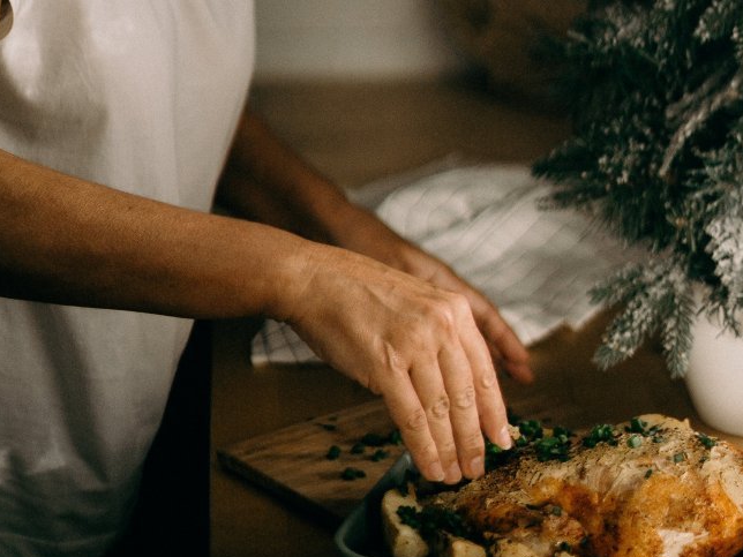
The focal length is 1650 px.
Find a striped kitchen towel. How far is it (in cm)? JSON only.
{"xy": [490, 248], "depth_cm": 144.0}
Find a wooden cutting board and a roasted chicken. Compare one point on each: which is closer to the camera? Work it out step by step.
Wooden cutting board: pixel (355, 448), depth ≈ 111.3 cm
Roasted chicken: pixel (623, 498), depth ≈ 91.4 cm
Depths: 91.4 < 111.3
Closer: roasted chicken
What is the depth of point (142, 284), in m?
0.924
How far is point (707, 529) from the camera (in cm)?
90.2
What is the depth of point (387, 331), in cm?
91.7
